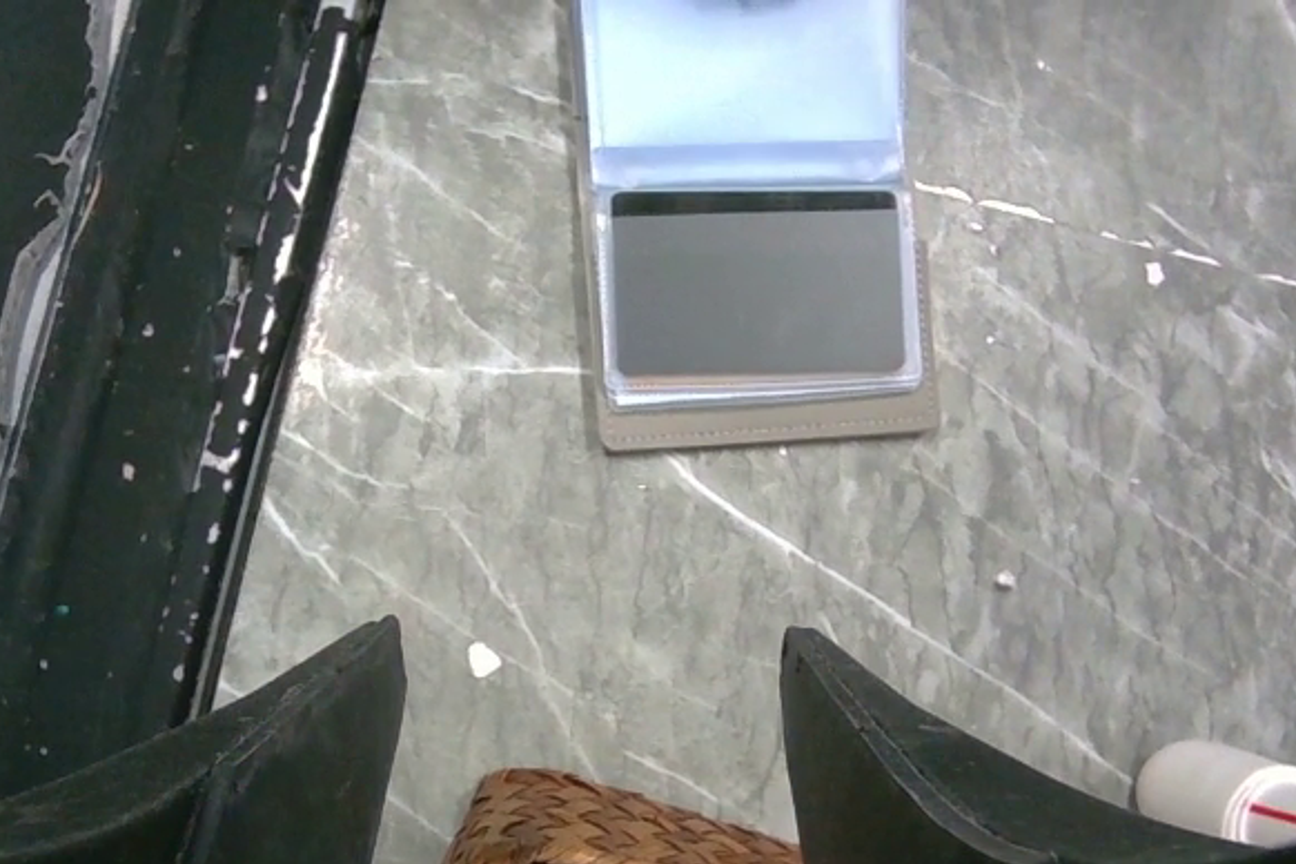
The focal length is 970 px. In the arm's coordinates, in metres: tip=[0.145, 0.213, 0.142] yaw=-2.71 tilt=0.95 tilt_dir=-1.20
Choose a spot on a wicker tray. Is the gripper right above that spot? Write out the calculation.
Wicker tray: pixel (548, 818)
Spot straight below the gripper: (565, 629)
Offset right in the picture ≈ -0.004 m
Offset up in the picture ≈ -0.043 m
Picture right, in the arm's axes = (cos(yaw), sin(yaw)) = (cos(-2.71), sin(-2.71)) = (-0.908, -0.418)
Picture up, in the arm's axes = (-sin(yaw), cos(yaw)) = (0.418, -0.908)
Move = offset right · picture right + offset up · picture up = -0.004 · (-0.908, -0.418) + (-0.043) · (0.418, -0.908) = (-0.014, 0.041) m
New position = tip + move = (0.145, 0.213) + (-0.014, 0.041) = (0.131, 0.254) m
Distance to move = √((-0.014)² + 0.041²) = 0.043 m
Lined up (within 0.02 m)? 0.043 ≥ 0.02, so no
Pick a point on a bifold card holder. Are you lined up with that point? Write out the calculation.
Bifold card holder: pixel (747, 201)
Spot straight below the gripper: (565, 629)
Offset right in the picture ≈ 0.055 m
Offset up in the picture ≈ 0.129 m
Picture right, in the arm's axes = (cos(yaw), sin(yaw)) = (cos(-2.71), sin(-2.71)) = (-0.908, -0.418)
Picture up, in the arm's axes = (-sin(yaw), cos(yaw)) = (0.418, -0.908)
Move = offset right · picture right + offset up · picture up = 0.055 · (-0.908, -0.418) + 0.129 · (0.418, -0.908) = (0.004, -0.140) m
New position = tip + move = (0.145, 0.213) + (0.004, -0.140) = (0.149, 0.073) m
Distance to move = √(0.004² + (-0.140)²) = 0.140 m
Lined up (within 0.02 m)? 0.140 ≥ 0.02, so no
